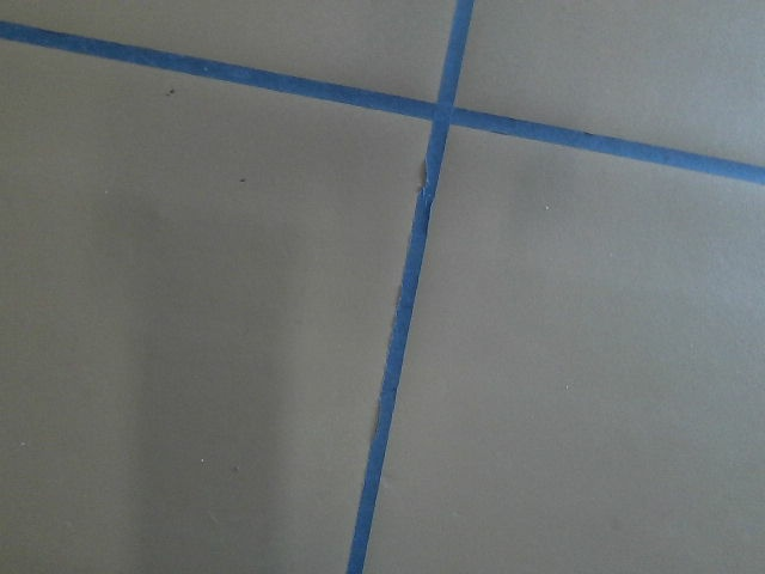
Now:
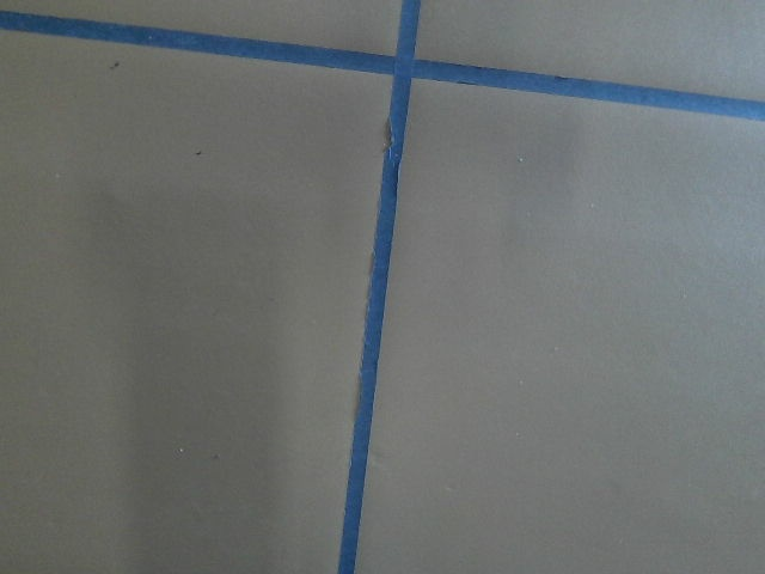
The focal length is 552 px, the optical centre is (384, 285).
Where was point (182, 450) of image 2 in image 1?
[203, 460]
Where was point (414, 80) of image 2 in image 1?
[452, 127]
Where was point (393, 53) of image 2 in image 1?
[434, 100]
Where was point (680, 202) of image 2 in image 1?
[693, 258]
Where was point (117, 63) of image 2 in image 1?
[173, 91]
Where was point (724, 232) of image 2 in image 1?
[733, 289]
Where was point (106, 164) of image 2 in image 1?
[155, 184]
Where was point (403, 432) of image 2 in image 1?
[416, 457]
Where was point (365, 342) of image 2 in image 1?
[386, 369]
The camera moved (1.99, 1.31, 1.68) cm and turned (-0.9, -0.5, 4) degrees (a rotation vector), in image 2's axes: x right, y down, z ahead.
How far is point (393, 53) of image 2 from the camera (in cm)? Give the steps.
Same point in image 1: (434, 100)
Lens distortion: small
Without the rotation = (434, 100) rotated by (0.9, 0.5, -4) degrees = (426, 87)
Disparity in y = 87 - 53 = 34 px
Pixels from centre = 87 - 285 = -198 px
Depth = (focal length · move down - pixels from centre · move ahead) / disparity = (552 · 1.31 - (-198) · 1.68) / 34 = (723.12 - (-332.64)) / 34 = 1055.76 / 34 = 31.1 cm
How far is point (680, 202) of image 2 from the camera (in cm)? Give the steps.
Same point in image 1: (693, 258)
Lens distortion: small
Without the rotation = (693, 258) rotated by (0.9, 0.5, -4) degrees = (697, 227)
Disparity in y = 227 - 202 = 25 px
Pixels from centre = 227 - 285 = -58 px
Depth = (focal length · move down - pixels from centre · move ahead) / disparity = (552 · 1.31 - (-58) · 1.68) / 25 = (723.12 - (-97.44)) / 25 = 820.56 / 25 = 32.8 cm
